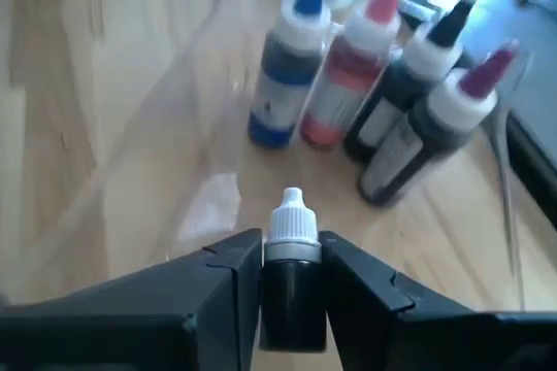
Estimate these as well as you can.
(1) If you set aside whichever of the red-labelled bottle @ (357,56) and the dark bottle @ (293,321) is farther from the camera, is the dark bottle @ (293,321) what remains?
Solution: Yes.
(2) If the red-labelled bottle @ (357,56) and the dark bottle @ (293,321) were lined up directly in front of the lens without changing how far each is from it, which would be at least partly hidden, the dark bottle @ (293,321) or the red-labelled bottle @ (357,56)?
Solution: The red-labelled bottle.
